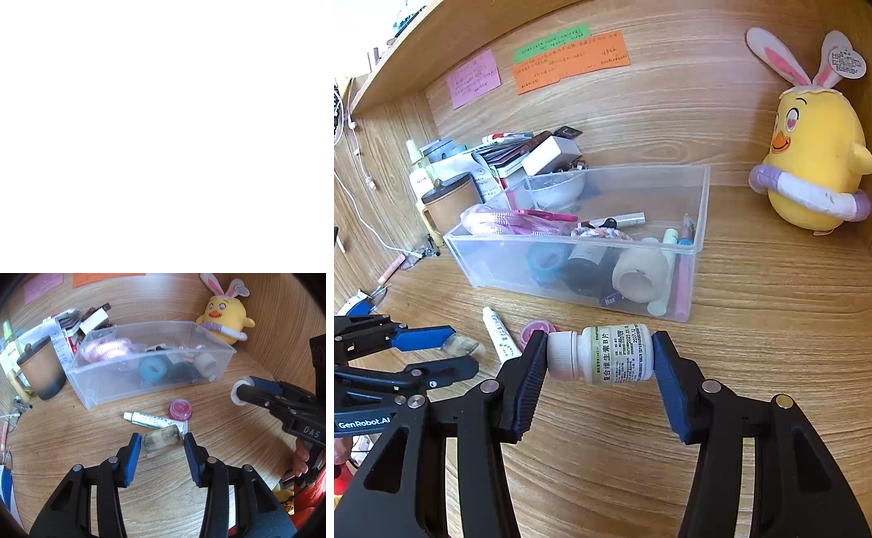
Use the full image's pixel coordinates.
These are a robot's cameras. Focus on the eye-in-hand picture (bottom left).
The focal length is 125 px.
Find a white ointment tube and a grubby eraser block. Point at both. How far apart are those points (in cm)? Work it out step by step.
White ointment tube: pixel (154, 420), depth ≈ 15.0 cm
Grubby eraser block: pixel (161, 441), depth ≈ 11.6 cm
Offset in the image plane ≈ 1.9 cm
Depth offset = 15.0 - 11.6 = 3.4 cm
Distance = √(offset in the image plane² + depth offset²) = √(1.9² + 3.4²) = 3.9 cm
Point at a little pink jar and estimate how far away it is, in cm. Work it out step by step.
Pixel: (180, 408)
Opposite edges: (168, 407), (192, 412)
Apparent span = √((192 - 168)² + (412 - 407)²) = 25 px
Real span ≈ 3.3 cm
Depth = focal length × real span / apparent span = 125 × 3.3 / 25 = 16.5 cm
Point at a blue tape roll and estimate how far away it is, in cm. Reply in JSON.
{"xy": [153, 370], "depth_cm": 16.4}
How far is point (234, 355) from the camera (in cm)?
31.7
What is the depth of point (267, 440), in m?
0.150
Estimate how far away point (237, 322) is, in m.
0.253
